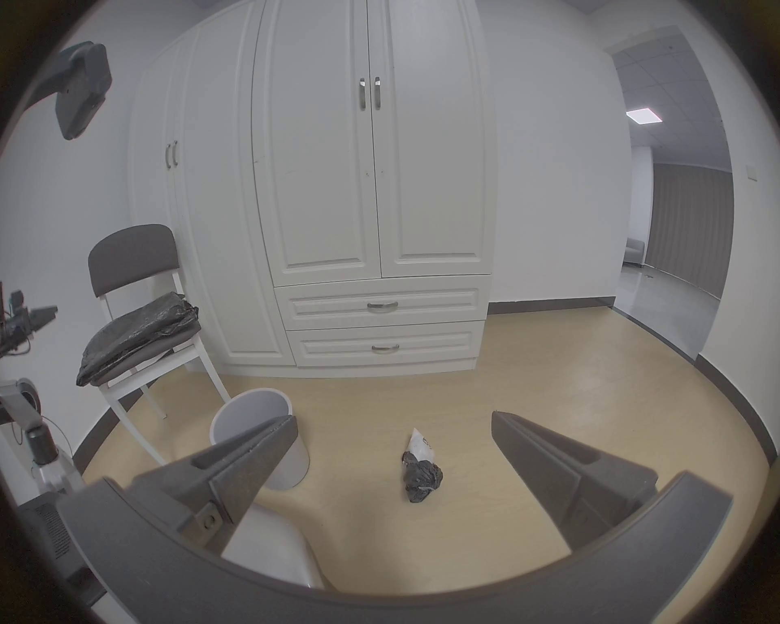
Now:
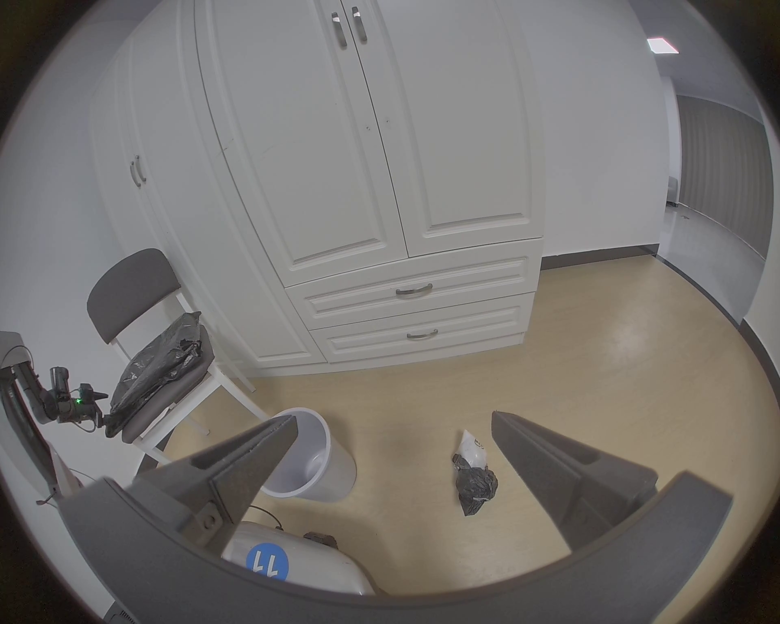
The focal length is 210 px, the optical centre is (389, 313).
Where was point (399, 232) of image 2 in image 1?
[376, 256]
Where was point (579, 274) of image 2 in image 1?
[534, 319]
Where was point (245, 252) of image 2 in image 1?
[248, 249]
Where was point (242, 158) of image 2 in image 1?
[267, 173]
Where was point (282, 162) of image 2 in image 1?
[298, 185]
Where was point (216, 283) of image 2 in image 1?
[213, 271]
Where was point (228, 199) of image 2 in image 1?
[246, 202]
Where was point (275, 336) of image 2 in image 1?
[253, 332]
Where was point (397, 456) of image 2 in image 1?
[350, 453]
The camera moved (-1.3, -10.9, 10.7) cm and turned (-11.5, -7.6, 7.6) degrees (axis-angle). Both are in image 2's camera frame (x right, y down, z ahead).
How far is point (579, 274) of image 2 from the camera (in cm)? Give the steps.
Same point in image 1: (534, 319)
Lens distortion: too large to triangulate
Depth by eye: about 103.8 cm
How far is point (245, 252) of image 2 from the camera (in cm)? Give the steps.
Same point in image 1: (248, 249)
Lens distortion: too large to triangulate
Depth by eye: about 54.9 cm
